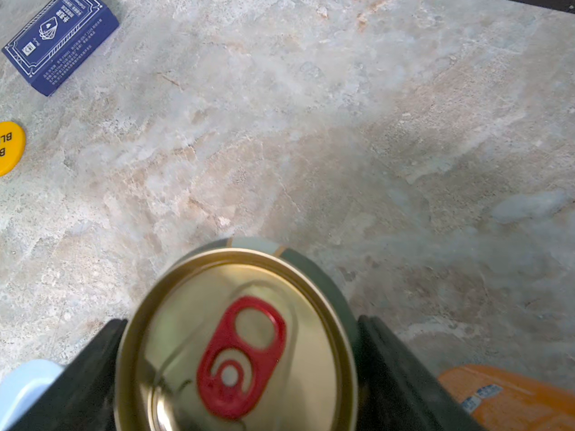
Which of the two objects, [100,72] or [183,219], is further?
[100,72]

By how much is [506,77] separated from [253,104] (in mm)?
163

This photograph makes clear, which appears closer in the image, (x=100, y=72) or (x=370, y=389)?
(x=370, y=389)

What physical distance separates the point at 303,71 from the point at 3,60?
307 mm

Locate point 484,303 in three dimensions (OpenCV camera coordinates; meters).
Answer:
(0.097, 0.041, 0.175)

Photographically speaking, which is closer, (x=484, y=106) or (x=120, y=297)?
(x=120, y=297)

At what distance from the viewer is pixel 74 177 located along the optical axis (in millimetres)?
213

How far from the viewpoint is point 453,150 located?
0.669 ft

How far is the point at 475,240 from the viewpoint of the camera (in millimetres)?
186

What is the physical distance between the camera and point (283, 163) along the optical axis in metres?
0.206

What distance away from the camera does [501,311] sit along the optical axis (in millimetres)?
174

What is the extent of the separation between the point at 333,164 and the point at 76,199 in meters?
0.188

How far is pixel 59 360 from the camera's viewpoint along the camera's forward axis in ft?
0.567

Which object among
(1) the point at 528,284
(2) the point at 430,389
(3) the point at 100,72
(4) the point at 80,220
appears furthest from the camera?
(3) the point at 100,72

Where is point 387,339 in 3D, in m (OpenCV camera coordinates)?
(0.024, 0.028, 0.082)

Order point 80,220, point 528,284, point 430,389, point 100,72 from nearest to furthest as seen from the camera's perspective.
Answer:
1. point 430,389
2. point 528,284
3. point 80,220
4. point 100,72

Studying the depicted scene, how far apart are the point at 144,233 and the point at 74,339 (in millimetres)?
76

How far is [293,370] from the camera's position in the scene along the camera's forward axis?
0.074m

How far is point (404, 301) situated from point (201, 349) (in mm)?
134

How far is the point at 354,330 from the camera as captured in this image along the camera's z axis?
0.083 metres

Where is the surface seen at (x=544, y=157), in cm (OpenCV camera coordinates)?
(14.3, -3.2, 20.0)

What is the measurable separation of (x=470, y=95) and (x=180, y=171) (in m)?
0.196

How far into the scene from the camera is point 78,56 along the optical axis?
0.247 meters
